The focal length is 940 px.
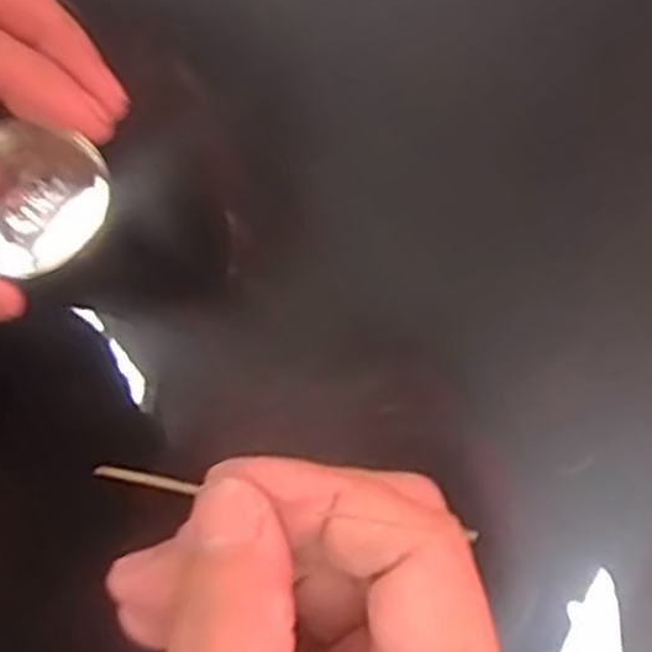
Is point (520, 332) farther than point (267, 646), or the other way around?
point (520, 332)

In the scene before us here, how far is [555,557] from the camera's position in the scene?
2.72 m

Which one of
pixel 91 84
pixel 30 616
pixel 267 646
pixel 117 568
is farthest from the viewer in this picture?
pixel 30 616

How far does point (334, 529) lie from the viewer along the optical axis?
0.598ft

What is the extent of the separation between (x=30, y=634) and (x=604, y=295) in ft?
6.53

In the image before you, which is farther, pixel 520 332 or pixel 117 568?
pixel 520 332

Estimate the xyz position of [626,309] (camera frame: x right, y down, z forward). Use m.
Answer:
(0.761, -0.042, 2.346)

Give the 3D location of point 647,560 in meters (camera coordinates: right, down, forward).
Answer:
(0.923, 0.671, 2.675)

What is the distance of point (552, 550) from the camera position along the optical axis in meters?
2.73

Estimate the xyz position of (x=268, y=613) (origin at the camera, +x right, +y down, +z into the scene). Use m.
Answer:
(-0.010, 0.053, 0.174)

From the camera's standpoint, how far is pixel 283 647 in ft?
0.58

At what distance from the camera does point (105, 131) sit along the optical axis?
237 mm

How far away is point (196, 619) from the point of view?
0.560 feet

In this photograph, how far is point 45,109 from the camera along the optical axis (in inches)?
8.93

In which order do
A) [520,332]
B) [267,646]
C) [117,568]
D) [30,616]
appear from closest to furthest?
[267,646]
[117,568]
[30,616]
[520,332]

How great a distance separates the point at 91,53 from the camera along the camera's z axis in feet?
0.78

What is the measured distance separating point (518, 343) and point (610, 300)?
336 millimetres

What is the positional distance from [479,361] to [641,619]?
90.8 centimetres

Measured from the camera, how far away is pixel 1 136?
0.24 m

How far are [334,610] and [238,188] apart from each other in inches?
6.11

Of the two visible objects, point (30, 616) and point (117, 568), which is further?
point (30, 616)

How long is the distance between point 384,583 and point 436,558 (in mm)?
11
